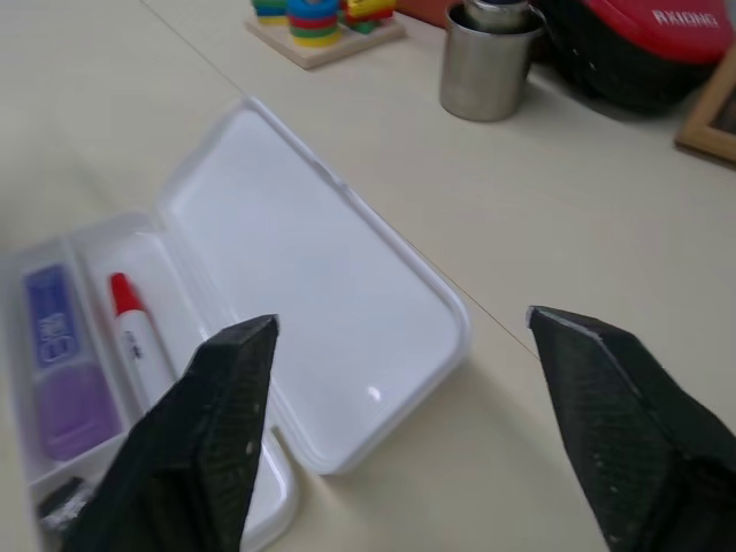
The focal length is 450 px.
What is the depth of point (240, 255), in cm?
24.5
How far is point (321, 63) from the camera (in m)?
0.434
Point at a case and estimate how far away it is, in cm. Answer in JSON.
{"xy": [254, 232], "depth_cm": 24.1}
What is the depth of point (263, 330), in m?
0.097
